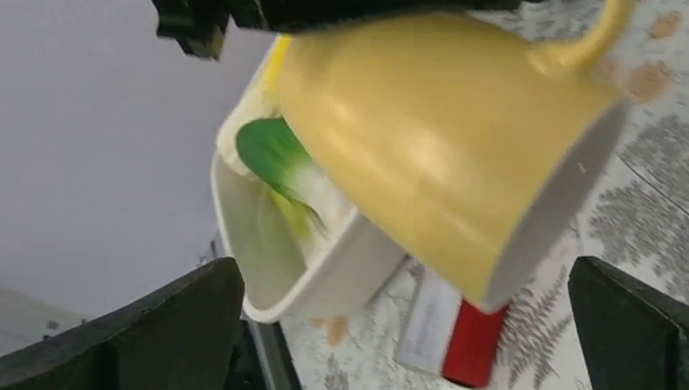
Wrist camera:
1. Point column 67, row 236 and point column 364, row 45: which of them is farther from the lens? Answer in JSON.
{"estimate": "point column 67, row 236"}
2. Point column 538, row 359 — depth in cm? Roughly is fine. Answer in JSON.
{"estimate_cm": 33}
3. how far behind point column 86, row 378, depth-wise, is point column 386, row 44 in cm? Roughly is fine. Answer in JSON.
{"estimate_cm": 9}
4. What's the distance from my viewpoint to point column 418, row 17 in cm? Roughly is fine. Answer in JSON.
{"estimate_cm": 18}
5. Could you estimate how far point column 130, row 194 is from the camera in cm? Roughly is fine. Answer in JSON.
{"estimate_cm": 78}
